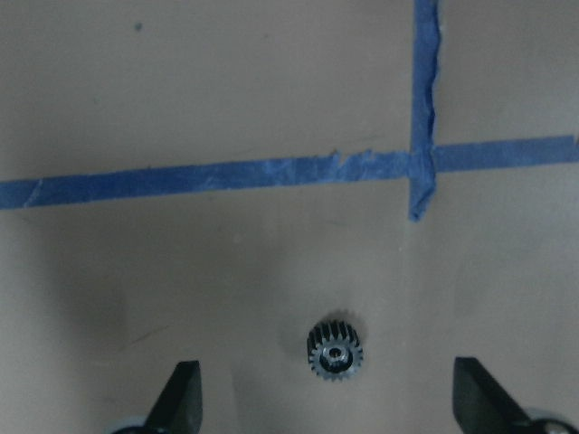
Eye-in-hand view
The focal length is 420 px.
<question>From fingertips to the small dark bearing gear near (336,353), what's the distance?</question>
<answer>The small dark bearing gear near (336,353) is 11 millimeters away.</answer>
